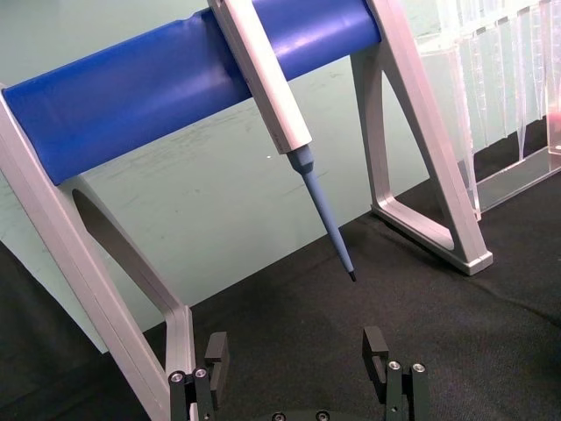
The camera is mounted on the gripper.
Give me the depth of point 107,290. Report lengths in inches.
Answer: 9.3
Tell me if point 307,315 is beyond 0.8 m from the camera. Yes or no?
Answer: no
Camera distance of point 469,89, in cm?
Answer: 76.5
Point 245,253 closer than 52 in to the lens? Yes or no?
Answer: yes
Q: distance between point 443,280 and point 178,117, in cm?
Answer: 25.5
